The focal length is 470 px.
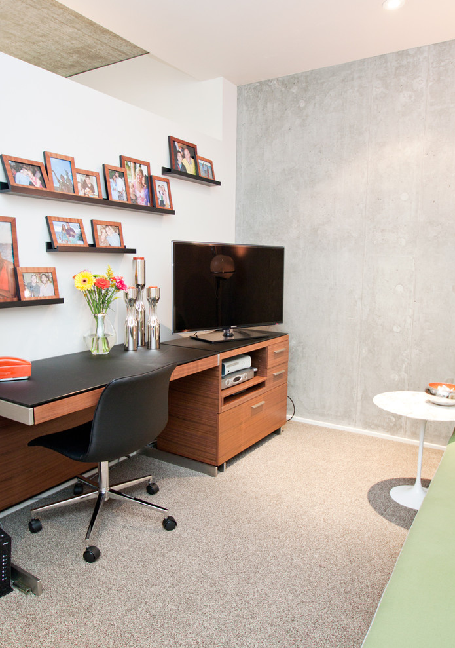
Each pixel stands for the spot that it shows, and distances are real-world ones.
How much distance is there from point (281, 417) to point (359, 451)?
0.61m

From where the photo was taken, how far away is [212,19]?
9.03ft

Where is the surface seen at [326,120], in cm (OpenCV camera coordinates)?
(74, -152, 348)

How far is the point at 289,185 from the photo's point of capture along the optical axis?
3.69 m

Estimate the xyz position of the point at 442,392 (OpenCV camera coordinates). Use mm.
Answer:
(1172, 370, 2534)

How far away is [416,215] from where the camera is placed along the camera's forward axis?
321 cm

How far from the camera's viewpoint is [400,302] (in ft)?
10.9

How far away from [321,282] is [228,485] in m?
1.73

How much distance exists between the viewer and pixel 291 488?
2.66 metres

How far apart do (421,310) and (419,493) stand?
50.6 inches

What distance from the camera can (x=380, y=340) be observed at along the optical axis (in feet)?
11.2

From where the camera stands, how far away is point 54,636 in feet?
5.17

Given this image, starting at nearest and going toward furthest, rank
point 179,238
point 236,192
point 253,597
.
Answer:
point 253,597, point 179,238, point 236,192

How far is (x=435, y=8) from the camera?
8.54 ft

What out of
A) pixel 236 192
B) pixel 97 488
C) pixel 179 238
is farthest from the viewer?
pixel 236 192

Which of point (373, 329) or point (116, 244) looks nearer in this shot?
point (116, 244)

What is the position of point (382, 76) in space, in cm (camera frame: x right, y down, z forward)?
(108, -172, 325)

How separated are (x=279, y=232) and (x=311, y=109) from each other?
3.11ft

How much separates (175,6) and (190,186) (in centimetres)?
112

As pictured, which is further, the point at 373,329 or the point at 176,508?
the point at 373,329

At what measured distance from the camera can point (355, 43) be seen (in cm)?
306

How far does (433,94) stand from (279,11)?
3.88ft

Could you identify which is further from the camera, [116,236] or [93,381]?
[116,236]
